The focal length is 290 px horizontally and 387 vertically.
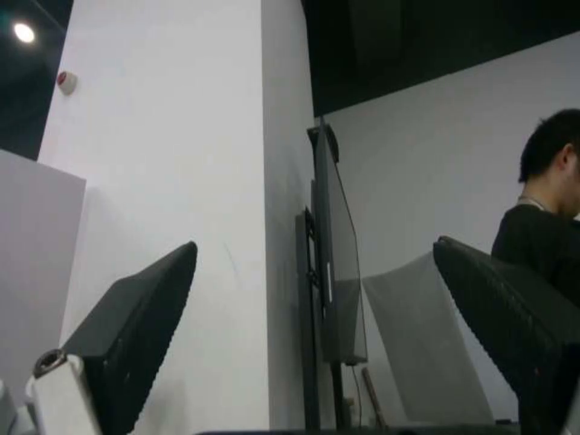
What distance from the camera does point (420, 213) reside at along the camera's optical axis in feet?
8.491

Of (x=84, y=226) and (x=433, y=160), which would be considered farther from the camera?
(x=433, y=160)

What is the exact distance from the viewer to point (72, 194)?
4.024 ft

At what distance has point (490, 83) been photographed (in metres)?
2.568

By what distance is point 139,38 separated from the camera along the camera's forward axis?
1.336 m

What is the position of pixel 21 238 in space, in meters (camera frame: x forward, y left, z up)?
(1.070, 0.986, -0.052)

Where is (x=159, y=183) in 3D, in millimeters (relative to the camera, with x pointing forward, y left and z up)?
(1092, 487, 100)

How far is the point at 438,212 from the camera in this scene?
252.5 cm

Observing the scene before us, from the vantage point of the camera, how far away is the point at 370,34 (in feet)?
6.775

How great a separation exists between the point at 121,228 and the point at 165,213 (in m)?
0.219

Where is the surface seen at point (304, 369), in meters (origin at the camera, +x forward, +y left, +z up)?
(0.933, -0.043, -0.358)

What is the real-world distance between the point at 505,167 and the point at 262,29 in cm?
230.8

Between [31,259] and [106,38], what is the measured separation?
2.844ft

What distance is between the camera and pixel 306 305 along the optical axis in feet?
3.095

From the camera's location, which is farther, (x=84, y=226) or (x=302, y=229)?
(x=84, y=226)

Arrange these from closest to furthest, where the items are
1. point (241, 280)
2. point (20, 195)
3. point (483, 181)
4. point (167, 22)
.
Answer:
point (241, 280) → point (20, 195) → point (167, 22) → point (483, 181)

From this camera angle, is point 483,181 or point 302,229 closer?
point 302,229

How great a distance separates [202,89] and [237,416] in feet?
2.784

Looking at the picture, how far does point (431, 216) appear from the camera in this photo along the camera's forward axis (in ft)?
8.349

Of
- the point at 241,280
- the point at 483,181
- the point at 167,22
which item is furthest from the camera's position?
the point at 483,181

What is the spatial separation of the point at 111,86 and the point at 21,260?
652 millimetres

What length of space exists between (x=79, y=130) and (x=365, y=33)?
5.879ft

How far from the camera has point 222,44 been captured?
1111 mm
